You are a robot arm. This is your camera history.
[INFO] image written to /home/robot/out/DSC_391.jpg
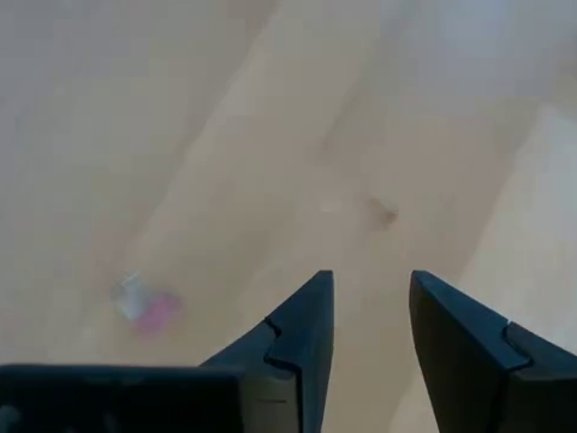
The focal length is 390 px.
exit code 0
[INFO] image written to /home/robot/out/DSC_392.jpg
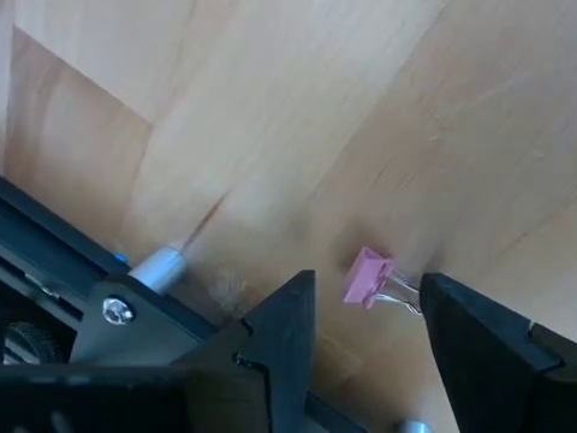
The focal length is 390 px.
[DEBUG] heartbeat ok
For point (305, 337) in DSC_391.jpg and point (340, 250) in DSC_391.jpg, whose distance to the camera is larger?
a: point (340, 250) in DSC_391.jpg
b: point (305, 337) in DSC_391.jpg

a

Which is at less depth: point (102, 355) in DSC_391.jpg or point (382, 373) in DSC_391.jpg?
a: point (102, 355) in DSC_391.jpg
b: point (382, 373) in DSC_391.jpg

a

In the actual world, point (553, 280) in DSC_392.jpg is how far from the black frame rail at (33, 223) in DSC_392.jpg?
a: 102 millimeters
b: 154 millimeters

b

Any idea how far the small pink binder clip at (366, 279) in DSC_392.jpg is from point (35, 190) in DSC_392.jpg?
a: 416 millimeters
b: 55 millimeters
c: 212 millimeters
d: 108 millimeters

d

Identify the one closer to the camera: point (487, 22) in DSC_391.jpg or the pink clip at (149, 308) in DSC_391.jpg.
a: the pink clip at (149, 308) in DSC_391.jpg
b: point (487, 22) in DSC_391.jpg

a

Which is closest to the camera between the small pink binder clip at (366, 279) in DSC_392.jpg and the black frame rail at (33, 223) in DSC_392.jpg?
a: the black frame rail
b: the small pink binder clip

b

